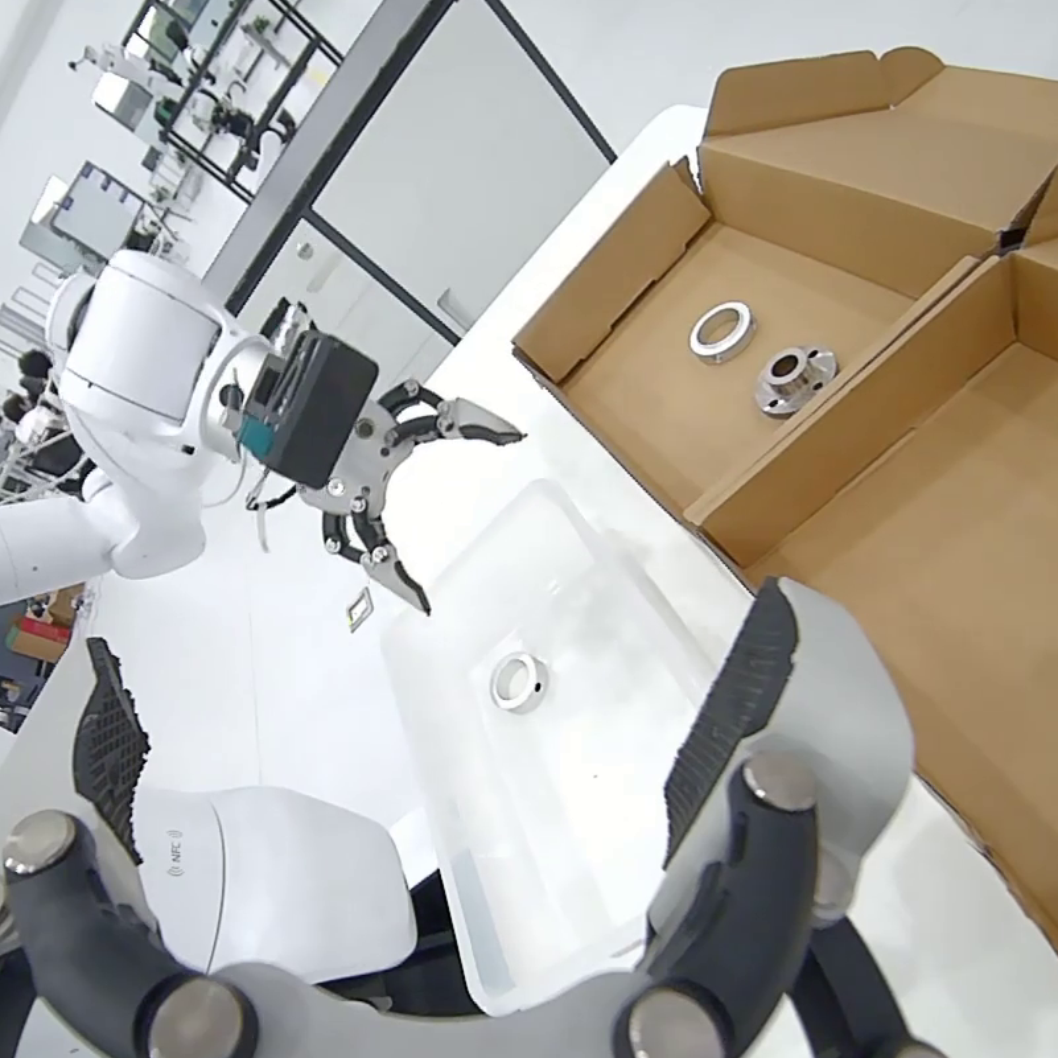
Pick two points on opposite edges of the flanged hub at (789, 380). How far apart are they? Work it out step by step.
Actual size ≈ 5.9 cm
Endpoints: (759, 407), (825, 349)
Apparent size = sqrt((825 - 759)^2 + (407 - 349)^2) = 88 px
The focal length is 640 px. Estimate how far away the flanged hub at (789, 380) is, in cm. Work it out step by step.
Depth = focal length * actual size / apparent size = 640 * 5.9 / 88 = 42.9 cm
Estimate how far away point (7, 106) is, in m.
4.595
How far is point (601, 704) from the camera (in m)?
0.467
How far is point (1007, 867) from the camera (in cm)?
26.6
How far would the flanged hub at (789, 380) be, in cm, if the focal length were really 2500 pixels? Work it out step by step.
Depth = focal length * actual size / apparent size = 2500 * 5.9 / 88 = 167.6 cm
